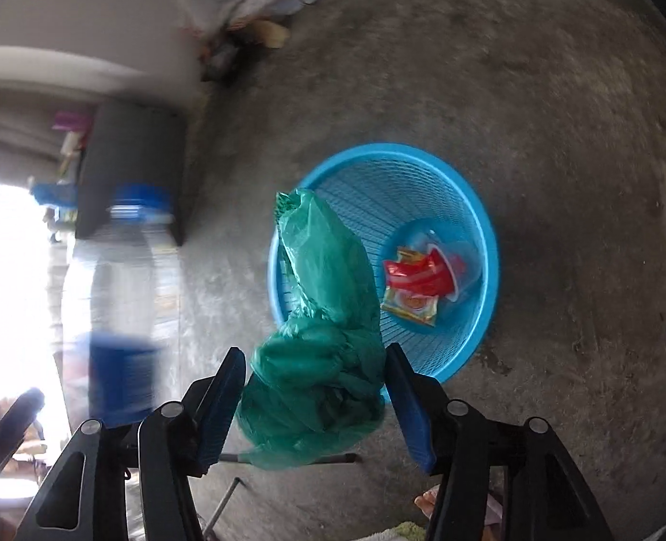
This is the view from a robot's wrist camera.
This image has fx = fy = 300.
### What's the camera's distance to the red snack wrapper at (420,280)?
about 41.5cm

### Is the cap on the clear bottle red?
No, the cap on the clear bottle is blue.

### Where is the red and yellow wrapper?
It is inside the blue basket, next to a clear plastic cup.

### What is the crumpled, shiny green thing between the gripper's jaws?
A plastic bag

